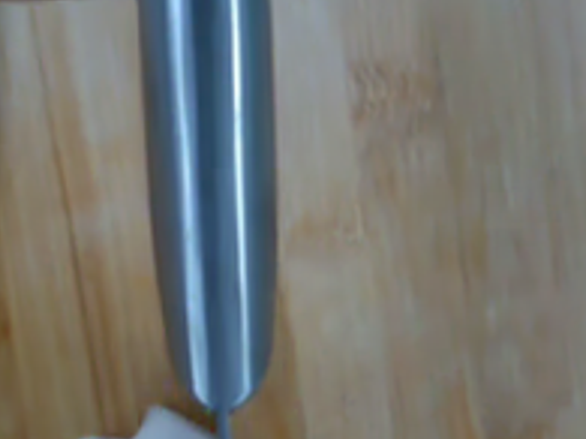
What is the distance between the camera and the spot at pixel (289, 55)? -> 30.4cm
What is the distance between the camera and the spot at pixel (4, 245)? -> 29.6cm
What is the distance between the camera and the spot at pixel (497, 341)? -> 30.8cm
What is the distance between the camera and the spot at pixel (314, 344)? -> 30.3cm
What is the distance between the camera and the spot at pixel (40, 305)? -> 29.6cm
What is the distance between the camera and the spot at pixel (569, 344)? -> 30.9cm
